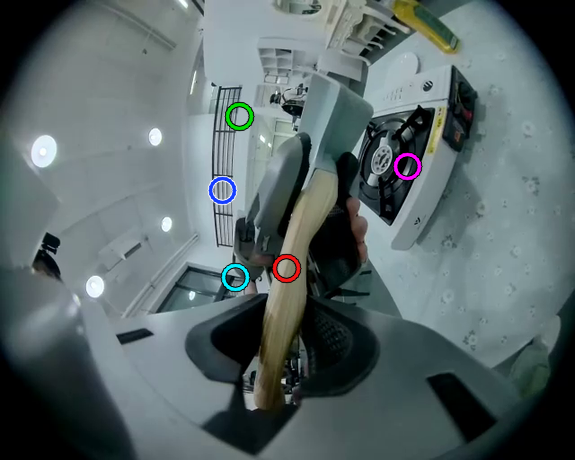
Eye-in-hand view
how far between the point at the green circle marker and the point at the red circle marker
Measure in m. 4.84
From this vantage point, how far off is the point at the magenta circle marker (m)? 0.18
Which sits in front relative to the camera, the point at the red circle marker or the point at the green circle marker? point at the red circle marker
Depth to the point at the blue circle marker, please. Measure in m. 4.48
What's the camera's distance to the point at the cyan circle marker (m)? 5.00
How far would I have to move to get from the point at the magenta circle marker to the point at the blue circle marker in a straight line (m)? 5.14
